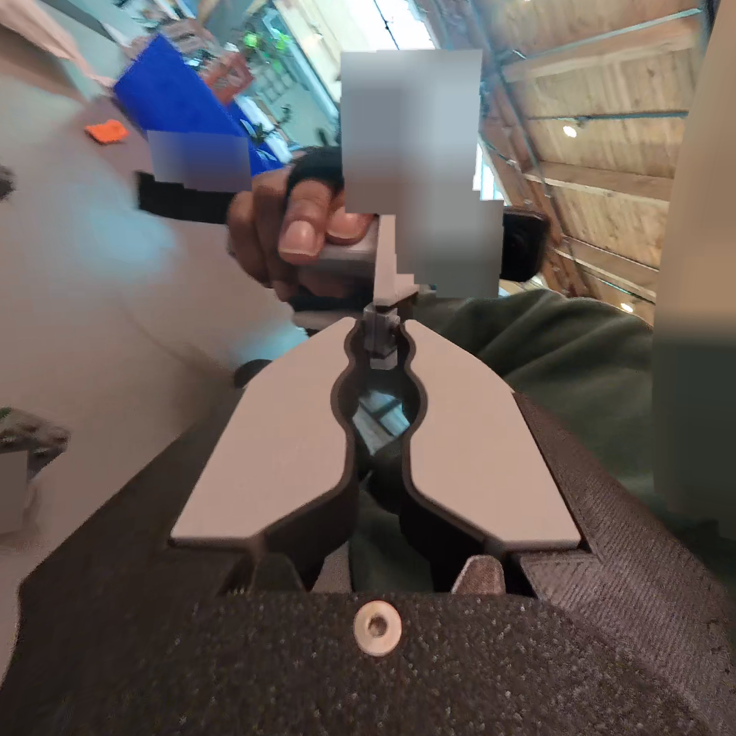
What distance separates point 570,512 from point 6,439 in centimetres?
14.4

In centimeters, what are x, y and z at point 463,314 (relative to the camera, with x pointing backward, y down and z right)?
(-42.3, -5.8, 10.5)

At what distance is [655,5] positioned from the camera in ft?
8.38

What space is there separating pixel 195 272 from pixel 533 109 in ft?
18.07

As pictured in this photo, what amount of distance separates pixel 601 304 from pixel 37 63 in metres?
0.58

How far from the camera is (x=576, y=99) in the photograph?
3801mm

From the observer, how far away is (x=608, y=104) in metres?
3.49

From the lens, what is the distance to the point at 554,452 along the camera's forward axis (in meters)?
0.08

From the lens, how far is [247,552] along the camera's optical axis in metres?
0.06

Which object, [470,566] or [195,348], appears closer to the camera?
[470,566]

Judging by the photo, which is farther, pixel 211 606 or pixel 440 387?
pixel 440 387

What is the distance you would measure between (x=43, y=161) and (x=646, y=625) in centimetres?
39.0

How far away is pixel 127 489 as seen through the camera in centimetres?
7.2

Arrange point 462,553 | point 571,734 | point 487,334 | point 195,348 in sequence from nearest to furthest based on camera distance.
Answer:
1. point 571,734
2. point 462,553
3. point 195,348
4. point 487,334

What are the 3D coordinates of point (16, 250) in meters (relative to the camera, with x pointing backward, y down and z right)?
(-0.210, -0.060, -0.178)

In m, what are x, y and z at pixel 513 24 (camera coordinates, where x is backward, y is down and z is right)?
(-3.900, -3.532, 1.515)

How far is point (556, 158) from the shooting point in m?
4.78

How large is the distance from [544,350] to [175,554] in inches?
14.29

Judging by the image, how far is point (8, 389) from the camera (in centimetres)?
16.2

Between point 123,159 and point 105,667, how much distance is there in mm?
490

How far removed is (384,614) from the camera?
2.06 inches

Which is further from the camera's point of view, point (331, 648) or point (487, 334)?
point (487, 334)

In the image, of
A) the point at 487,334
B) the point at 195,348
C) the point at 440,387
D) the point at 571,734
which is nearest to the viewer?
the point at 571,734
